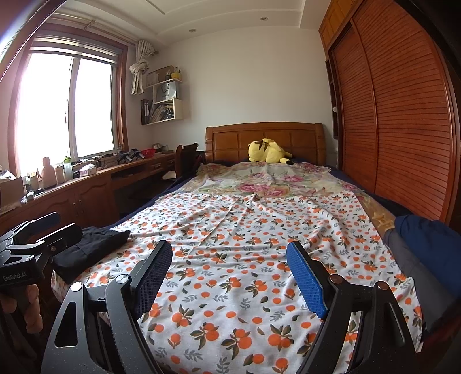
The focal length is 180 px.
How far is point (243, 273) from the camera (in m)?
0.368
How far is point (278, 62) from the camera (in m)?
1.668
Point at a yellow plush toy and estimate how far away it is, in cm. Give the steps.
Pixel: (268, 151)
Edge pixels: (248, 151), (285, 151)
Size in the image = 285 - 248 = 37 px
Physical size ≈ 37.7 cm
Distance from the camera = focal length · physical size / size in the image = 180 · 37.7 / 37 = 183.4 cm
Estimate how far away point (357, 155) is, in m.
1.078
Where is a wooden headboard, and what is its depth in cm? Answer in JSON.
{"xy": [265, 131], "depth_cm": 188.7}
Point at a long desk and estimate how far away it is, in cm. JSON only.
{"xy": [95, 179], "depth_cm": 109.8}
